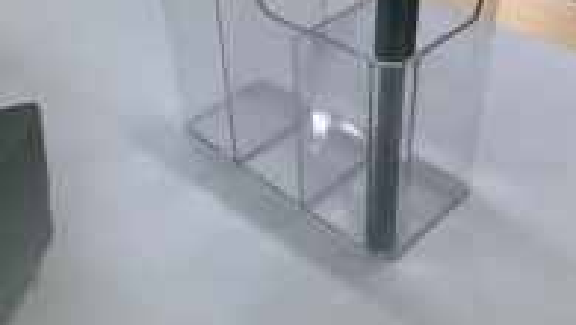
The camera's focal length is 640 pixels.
Q: Checking: how far is the pencils located at 400,33 from my camera right now?
[1] 227 mm
[2] 487 mm
A: 1
Q: Compute the depth of the organizer located at 326,66 in camera coordinates.
[1] 205 mm
[2] 322 mm
A: 1
Q: What depth does the camera see the surface at 494,69 at?
[1] 335 mm
[2] 707 mm
A: 1
